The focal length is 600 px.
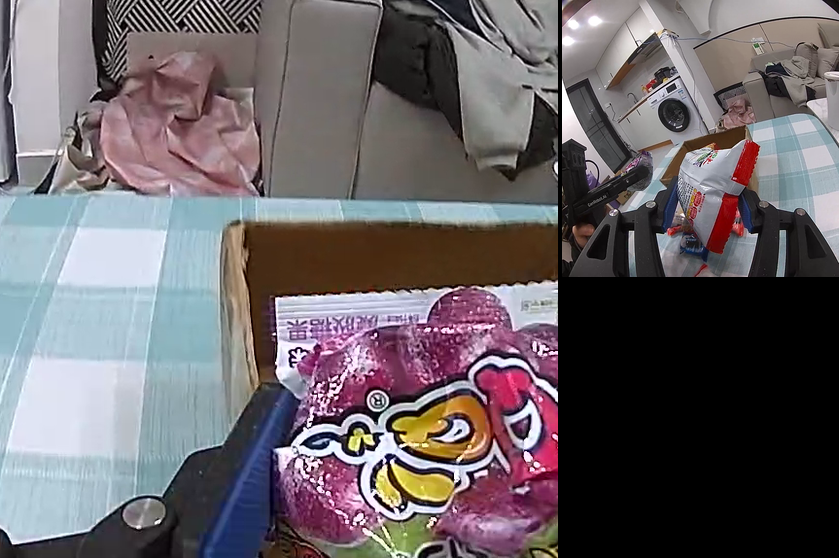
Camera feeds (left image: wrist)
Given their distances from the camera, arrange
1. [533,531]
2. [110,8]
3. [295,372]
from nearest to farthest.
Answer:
[533,531], [295,372], [110,8]

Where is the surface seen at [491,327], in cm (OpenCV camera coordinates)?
(3.9, 0.9, 10.6)

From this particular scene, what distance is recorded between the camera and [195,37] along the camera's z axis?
2.167 m

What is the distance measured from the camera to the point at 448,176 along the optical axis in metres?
1.742

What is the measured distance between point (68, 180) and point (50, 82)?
1.036 feet

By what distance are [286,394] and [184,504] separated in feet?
0.113

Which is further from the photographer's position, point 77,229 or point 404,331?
point 77,229

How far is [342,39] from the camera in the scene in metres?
1.443

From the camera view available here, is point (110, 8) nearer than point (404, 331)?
No

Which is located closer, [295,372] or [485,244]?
[295,372]

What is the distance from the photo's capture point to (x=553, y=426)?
0.091 m

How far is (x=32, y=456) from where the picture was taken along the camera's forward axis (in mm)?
378

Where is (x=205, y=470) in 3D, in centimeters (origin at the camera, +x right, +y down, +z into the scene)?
(-1.3, 3.0, 9.2)

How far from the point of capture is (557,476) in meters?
0.087

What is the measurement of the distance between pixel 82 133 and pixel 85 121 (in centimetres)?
4.9

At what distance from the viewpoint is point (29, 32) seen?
1.626 metres

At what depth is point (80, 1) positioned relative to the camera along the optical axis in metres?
1.829

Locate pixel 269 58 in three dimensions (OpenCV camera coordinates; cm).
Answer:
(-5.1, -66.0, 173.3)

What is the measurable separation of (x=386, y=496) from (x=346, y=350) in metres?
0.030

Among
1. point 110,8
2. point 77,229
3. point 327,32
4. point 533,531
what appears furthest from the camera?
point 110,8

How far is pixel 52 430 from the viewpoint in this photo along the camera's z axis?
0.400 metres

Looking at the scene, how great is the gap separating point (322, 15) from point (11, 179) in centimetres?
121.5

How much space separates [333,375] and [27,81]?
1.913 m
